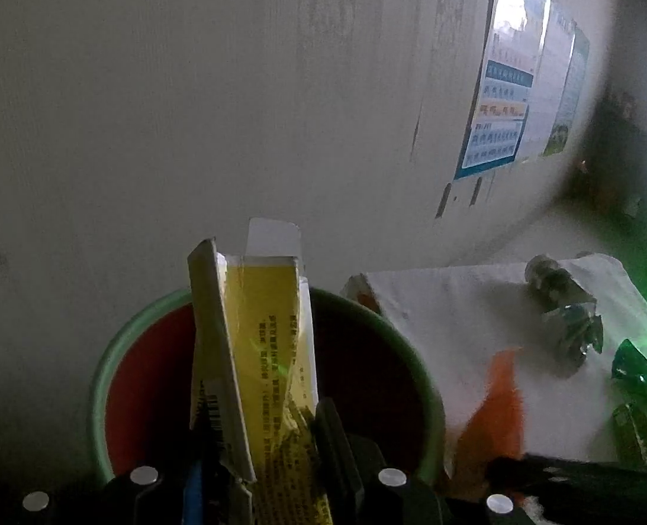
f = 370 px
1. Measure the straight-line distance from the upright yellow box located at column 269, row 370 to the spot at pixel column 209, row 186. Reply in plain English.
The upright yellow box located at column 269, row 370 and the spot at pixel column 209, row 186 sit about 0.321 m from each other.
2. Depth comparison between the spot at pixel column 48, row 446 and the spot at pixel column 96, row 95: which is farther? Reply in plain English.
Of the two, the spot at pixel column 48, row 446 and the spot at pixel column 96, row 95, the farther is the spot at pixel column 48, row 446.
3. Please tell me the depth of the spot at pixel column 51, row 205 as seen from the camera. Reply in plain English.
The estimated depth of the spot at pixel column 51, row 205 from the camera is 0.258 m.
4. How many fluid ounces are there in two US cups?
16 fluid ounces
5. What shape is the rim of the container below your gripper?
Round
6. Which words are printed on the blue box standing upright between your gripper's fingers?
The box there is yellow, not blue.
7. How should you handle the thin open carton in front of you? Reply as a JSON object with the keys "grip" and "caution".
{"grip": "close gently on its two opposite sides", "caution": "squeezing too hard could crush the thin card"}
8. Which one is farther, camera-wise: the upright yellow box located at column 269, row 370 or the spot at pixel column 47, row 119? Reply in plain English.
Of the upright yellow box located at column 269, row 370 and the spot at pixel column 47, row 119, the one with the larger depth is the spot at pixel column 47, row 119.
